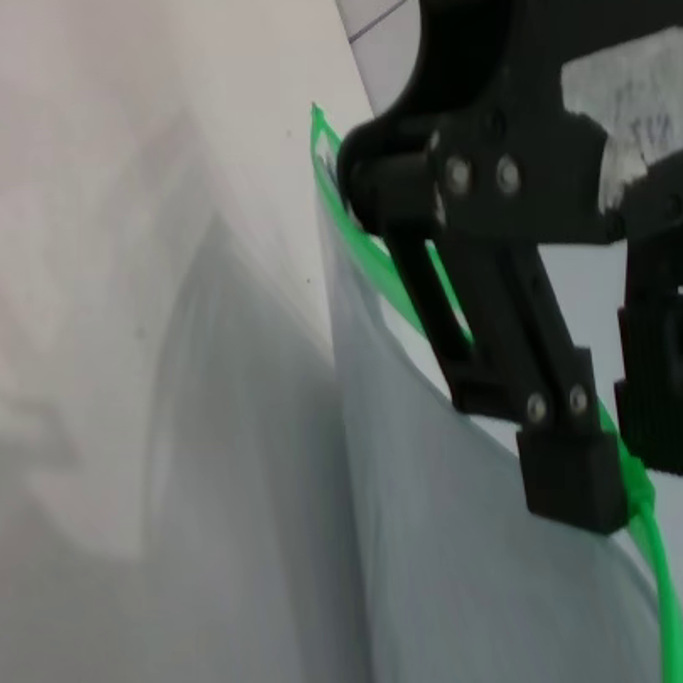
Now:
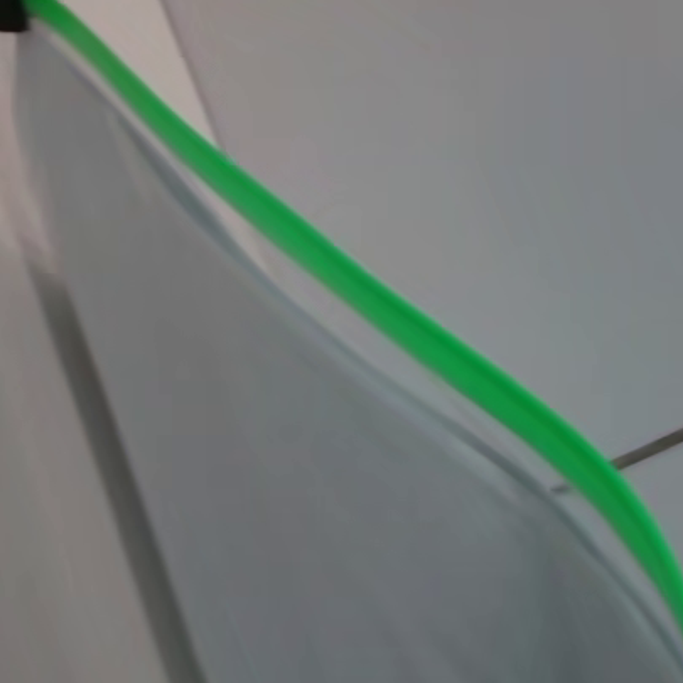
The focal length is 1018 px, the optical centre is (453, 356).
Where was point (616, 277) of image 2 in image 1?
out of view
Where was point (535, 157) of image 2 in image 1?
out of view
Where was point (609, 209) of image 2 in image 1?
out of view
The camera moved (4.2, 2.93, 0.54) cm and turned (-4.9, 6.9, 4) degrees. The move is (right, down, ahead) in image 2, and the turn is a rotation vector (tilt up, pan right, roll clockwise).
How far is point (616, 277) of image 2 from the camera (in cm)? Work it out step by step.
Same point in image 1: out of view, so can't triangulate
Depth by eye ≈ 44.2 cm
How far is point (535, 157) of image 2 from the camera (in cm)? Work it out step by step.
Same point in image 1: out of view, so can't triangulate
Depth by eye ≈ 46.3 cm
